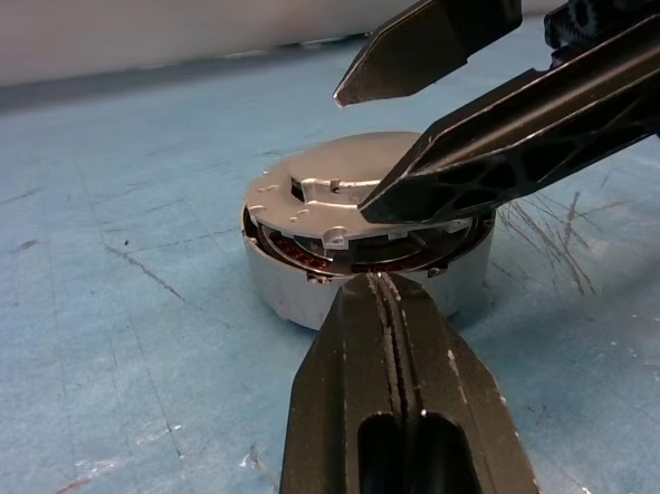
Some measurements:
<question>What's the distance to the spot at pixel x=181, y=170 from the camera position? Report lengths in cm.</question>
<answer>28.5</answer>
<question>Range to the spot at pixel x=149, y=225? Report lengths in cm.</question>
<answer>22.9</answer>
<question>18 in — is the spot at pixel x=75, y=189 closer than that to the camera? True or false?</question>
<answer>True.</answer>
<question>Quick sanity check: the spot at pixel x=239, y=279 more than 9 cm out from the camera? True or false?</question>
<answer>True.</answer>
